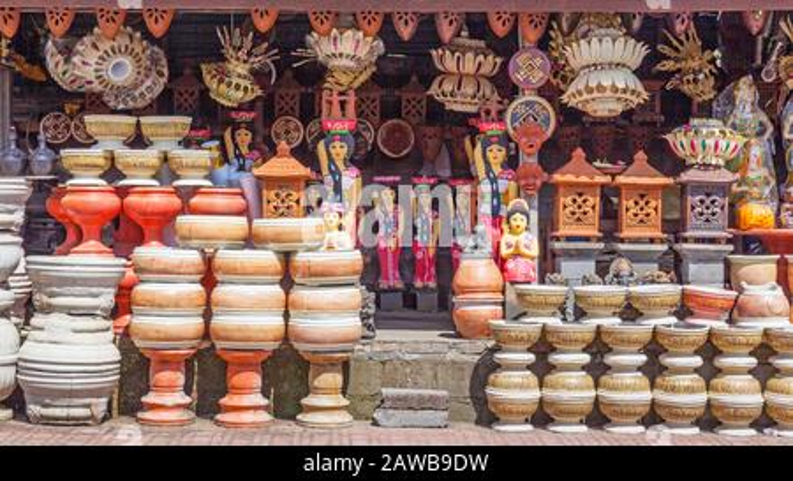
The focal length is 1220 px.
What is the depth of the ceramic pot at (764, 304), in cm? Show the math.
Endpoints: (734, 307), (789, 307)
True size ≈ 36.2 cm
Size in the image = 789 - 734 = 55 px
Depth = focal length × true size / size in the image = 1220 × 36.2 / 55 = 803.0 cm
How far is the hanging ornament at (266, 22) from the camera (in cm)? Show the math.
Endpoints: (250, 15), (278, 15)
True size ≈ 20.1 cm
Size in the image = 278 - 250 = 28 px
Depth = focal length × true size / size in the image = 1220 × 20.1 / 28 = 875.8 cm
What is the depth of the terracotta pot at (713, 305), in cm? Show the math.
Endpoints: (682, 301), (736, 301)
True size ≈ 35.3 cm
Size in the image = 736 - 682 = 54 px
Depth = focal length × true size / size in the image = 1220 × 35.3 / 54 = 797.5 cm
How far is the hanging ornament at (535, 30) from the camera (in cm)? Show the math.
Endpoints: (533, 12), (533, 44)
True size ≈ 22.8 cm
Size in the image = 44 - 12 = 32 px
Depth = focal length × true size / size in the image = 1220 × 22.8 / 32 = 869.2 cm
